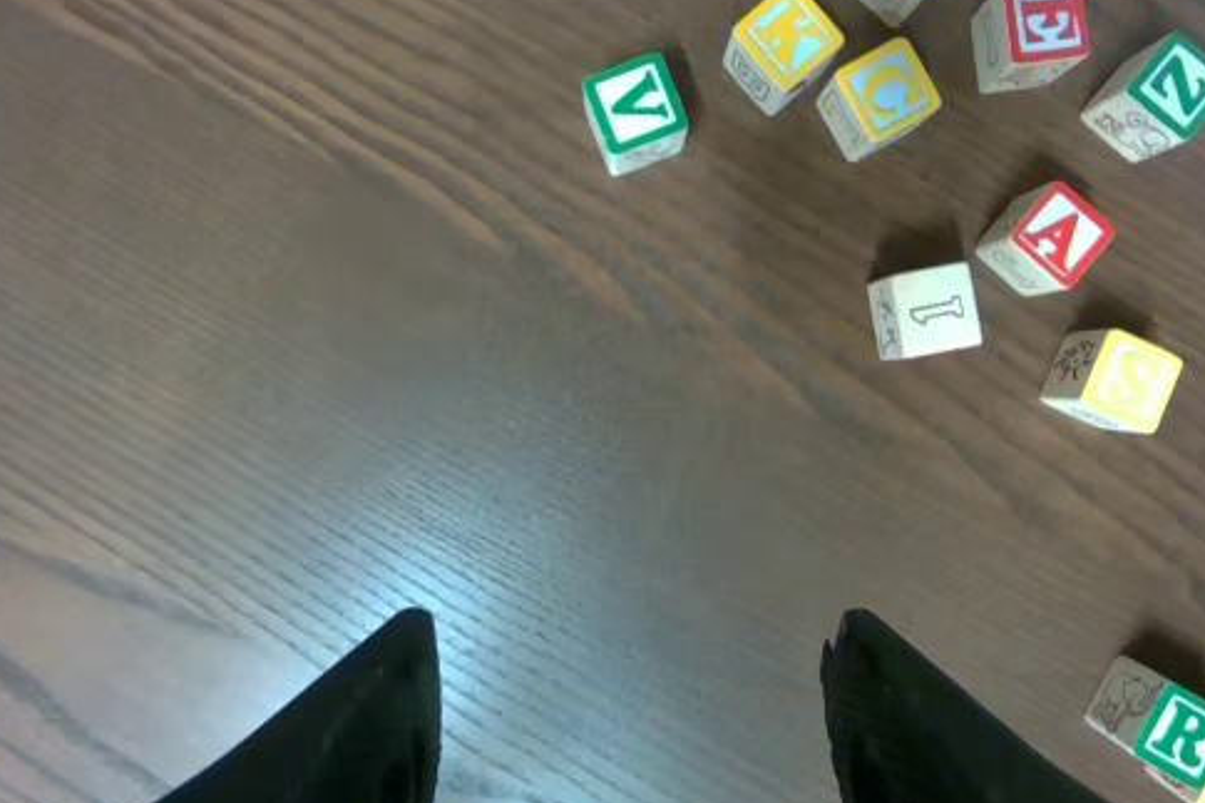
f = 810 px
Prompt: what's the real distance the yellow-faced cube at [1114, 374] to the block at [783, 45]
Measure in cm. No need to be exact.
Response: about 17 cm

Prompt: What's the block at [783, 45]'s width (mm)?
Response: about 38 mm

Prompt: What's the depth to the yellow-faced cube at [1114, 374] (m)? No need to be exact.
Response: about 0.29 m

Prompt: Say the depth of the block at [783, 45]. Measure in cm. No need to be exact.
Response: about 29 cm

